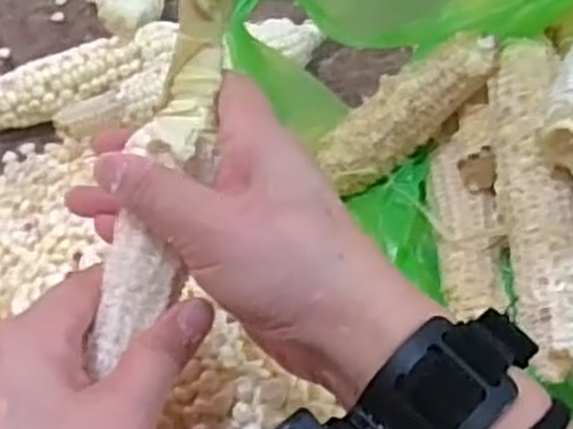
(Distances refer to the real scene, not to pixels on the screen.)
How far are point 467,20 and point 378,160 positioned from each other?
3.43 inches

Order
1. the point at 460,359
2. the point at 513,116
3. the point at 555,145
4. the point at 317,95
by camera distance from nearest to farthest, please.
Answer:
the point at 460,359 < the point at 555,145 < the point at 513,116 < the point at 317,95

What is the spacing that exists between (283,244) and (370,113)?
185 mm

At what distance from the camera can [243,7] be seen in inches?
16.01

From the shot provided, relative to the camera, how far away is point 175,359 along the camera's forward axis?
1.018 ft

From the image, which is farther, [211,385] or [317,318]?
[211,385]

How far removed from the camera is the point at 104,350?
0.312 m

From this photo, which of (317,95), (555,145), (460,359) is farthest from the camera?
(317,95)

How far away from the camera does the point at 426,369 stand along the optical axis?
0.854 ft

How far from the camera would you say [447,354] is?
261 millimetres

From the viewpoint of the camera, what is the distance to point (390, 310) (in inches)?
10.61

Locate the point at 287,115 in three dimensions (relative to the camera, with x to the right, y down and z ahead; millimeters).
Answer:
(0, -53, 449)

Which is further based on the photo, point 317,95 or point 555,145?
point 317,95

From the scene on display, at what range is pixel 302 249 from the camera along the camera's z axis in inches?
10.87

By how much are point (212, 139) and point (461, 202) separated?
0.154 m

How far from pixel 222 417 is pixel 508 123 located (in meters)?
0.182

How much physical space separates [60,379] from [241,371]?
9.8 cm

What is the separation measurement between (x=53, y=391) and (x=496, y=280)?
0.210 m

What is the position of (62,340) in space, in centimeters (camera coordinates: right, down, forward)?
(-7.7, 4.3, 29.3)

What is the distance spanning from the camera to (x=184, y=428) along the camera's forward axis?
354mm

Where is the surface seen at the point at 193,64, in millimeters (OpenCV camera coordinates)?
(-37, -60, 337)

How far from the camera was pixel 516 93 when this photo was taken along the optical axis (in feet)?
1.282

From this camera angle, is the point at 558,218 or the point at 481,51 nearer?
the point at 558,218
